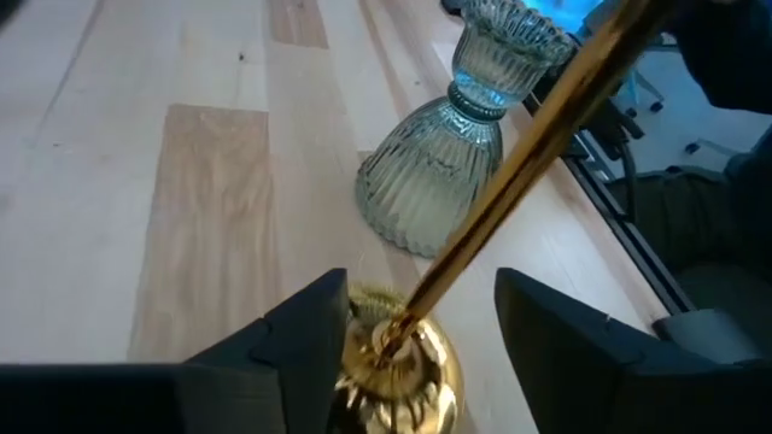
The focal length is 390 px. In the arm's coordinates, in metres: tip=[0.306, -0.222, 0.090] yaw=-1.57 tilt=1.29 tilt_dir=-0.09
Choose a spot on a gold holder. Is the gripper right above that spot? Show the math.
Gold holder: pixel (401, 383)
Spot straight below the gripper: (386, 357)
Offset right in the image ≈ 0.006 m
Offset up in the image ≈ -0.006 m
Image right, in the arm's axes = (cos(yaw), sin(yaw)) = (cos(-1.57), sin(-1.57)) = (0.001, -1.000)
Image up, in the arm's axes = (-sin(yaw), cos(yaw)) = (1.000, 0.001)
Move = offset right × image right + offset up × image up = 0.006 × (0.001, -1.000) + (-0.006) × (1.000, 0.001) = (-0.006, -0.006) m
Target = tip + move = (0.306, -0.222) + (-0.006, -0.006) = (0.300, -0.228) m
Length of the move = √((-0.006)² + (-0.006)²) = 0.008 m
Lined up (within 0.02 m)? 0.008 < 0.02, so yes
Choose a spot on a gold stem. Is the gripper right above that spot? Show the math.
Gold stem: pixel (609, 53)
Spot straight below the gripper: (386, 357)
Offset right in the image ≈ -0.008 m, ignoring height (the point only appears right of the landing spot because of the viewpoint)
Offset up in the image ≈ -0.030 m, ignoring height (the point only appears above the landing spot because of the viewpoint)
Image right, in the arm's axes = (cos(yaw), sin(yaw)) = (cos(-1.57), sin(-1.57)) = (0.001, -1.000)
Image up, in the arm's axes = (-sin(yaw), cos(yaw)) = (1.000, 0.001)
Move = offset right × image right + offset up × image up = -0.008 × (0.001, -1.000) + (-0.030) × (1.000, 0.001) = (-0.030, 0.008) m
Target = tip + move = (0.306, -0.222) + (-0.030, 0.008) = (0.276, -0.214) m
Length of the move = √((-0.030)² + 0.008²) = 0.031 m
Lined up (within 0.02 m)? 0.031 ≥ 0.02, so no
